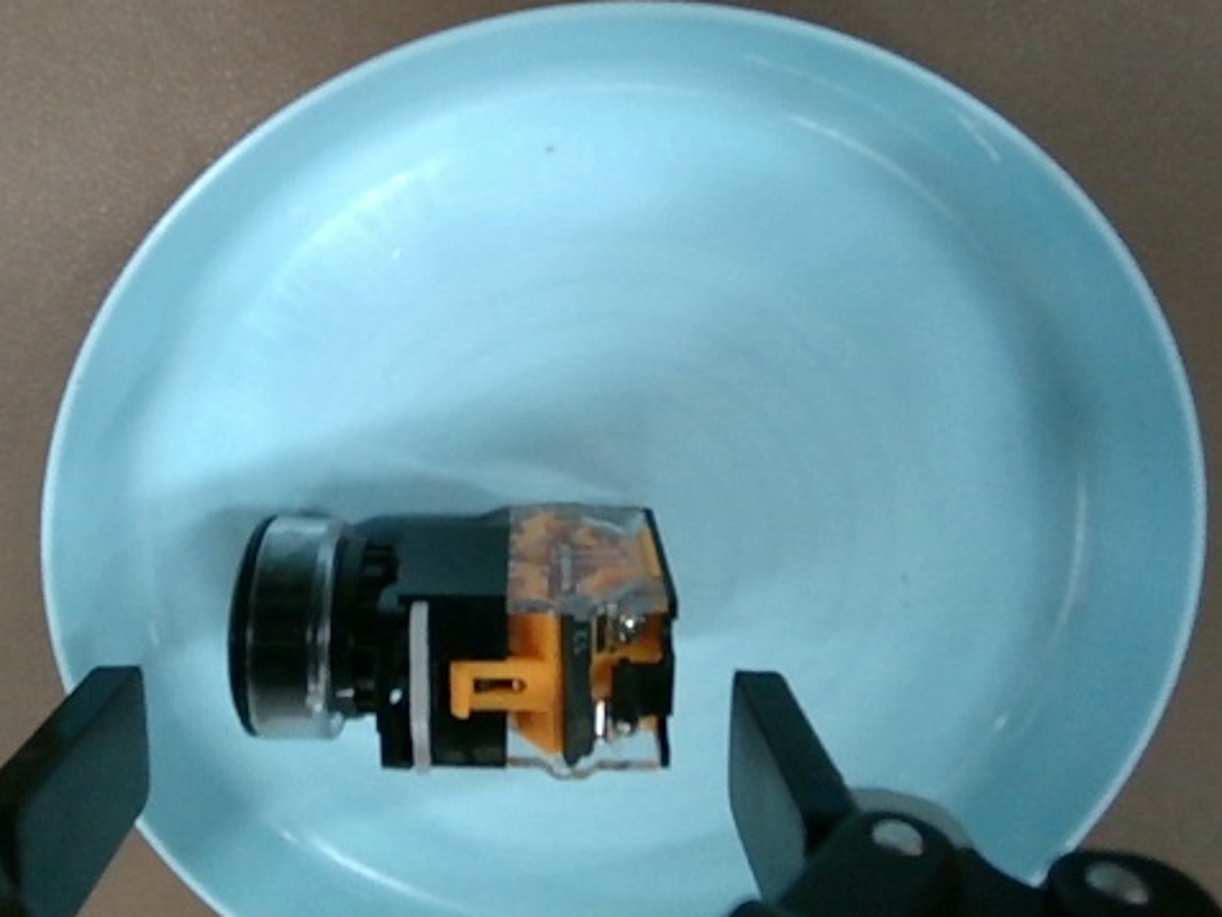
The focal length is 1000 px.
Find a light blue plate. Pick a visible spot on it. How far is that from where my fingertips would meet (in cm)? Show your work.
Where the fingertips would meet: at (437, 724), depth ~ 16.4 cm
Light blue plate: at (700, 262), depth ~ 15.8 cm
Forward = object depth - fingertip depth = 15.8 - 16.4 = -0.6 cm
Right of the fingertips ~ 4.2 cm
Down from the fingertips ~ -7.6 cm
Total distance = sqrt(forward**2 + right**2 + down**2) = sqrt((-0.6)**2 + 4.2**2 + (-7.6)**2) = 8.7 cm
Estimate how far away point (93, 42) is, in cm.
15.6
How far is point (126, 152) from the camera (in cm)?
16.1
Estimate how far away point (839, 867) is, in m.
0.100
